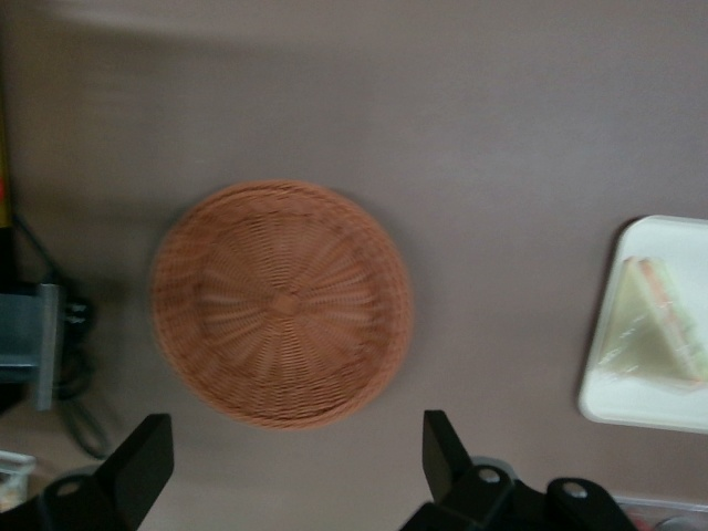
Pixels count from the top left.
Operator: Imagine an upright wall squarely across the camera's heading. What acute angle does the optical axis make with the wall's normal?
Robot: 77°
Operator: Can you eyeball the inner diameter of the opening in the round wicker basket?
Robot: 0.27 metres
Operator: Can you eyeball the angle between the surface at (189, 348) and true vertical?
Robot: 33°
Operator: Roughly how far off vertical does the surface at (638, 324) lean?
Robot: 89°
